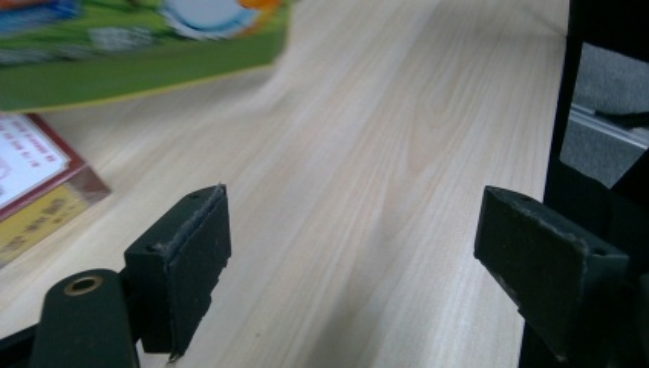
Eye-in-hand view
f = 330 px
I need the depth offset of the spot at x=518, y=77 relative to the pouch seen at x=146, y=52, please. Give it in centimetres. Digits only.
9.1
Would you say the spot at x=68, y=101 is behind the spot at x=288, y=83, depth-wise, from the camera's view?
no
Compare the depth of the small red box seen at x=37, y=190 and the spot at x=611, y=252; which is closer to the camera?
spot at x=611, y=252
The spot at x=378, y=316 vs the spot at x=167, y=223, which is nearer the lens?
spot at x=167, y=223
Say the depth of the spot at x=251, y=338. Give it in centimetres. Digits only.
13.1
